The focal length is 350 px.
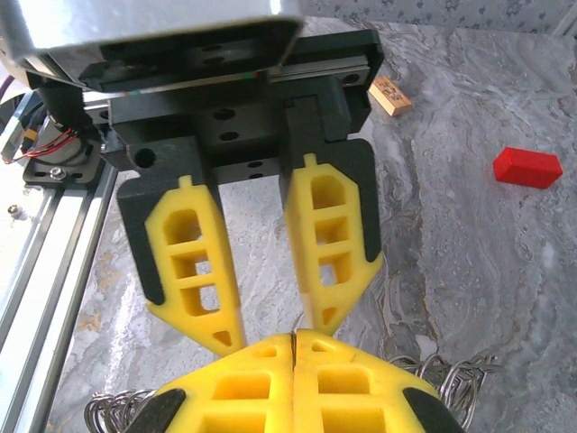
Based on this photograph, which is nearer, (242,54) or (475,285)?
(242,54)

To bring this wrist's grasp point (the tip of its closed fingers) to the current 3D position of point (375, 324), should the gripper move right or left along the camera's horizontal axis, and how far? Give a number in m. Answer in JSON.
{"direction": "right", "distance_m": 0.074}

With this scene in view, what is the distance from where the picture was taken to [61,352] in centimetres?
27.2

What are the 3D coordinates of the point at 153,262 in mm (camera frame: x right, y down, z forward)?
(-41, 14, 105)

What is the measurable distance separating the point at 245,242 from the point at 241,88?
24.0 centimetres

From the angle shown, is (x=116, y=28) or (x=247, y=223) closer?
(x=116, y=28)

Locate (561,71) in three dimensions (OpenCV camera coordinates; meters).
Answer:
(0.433, -0.232, 0.556)

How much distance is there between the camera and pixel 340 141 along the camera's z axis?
110 millimetres

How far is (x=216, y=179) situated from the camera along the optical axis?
0.15 metres

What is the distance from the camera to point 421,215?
0.38 m

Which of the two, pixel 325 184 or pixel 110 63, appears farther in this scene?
pixel 325 184

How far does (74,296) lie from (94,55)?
0.29m

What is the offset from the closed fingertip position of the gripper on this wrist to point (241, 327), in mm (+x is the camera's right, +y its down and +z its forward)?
(-17, 1, 22)

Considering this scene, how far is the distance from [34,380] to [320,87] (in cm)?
29.8

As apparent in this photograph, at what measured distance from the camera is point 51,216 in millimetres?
334

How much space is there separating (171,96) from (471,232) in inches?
13.86

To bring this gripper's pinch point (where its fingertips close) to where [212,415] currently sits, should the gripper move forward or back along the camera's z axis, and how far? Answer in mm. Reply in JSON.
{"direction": "back", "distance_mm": 35}

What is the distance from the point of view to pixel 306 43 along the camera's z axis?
0.368 feet

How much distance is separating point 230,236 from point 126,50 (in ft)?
0.92

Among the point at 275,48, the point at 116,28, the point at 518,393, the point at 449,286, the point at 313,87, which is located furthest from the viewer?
the point at 449,286

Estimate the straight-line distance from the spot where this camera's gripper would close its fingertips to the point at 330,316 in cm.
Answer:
2.5

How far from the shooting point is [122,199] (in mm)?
102

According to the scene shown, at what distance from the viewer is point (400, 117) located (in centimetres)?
45.8

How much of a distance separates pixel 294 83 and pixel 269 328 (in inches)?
9.07

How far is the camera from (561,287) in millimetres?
343

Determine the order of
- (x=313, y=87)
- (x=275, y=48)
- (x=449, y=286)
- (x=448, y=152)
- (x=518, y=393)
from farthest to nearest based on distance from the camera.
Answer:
(x=448, y=152) → (x=449, y=286) → (x=518, y=393) → (x=313, y=87) → (x=275, y=48)

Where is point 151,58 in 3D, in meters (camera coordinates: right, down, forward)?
(-0.030, -0.034, 0.075)
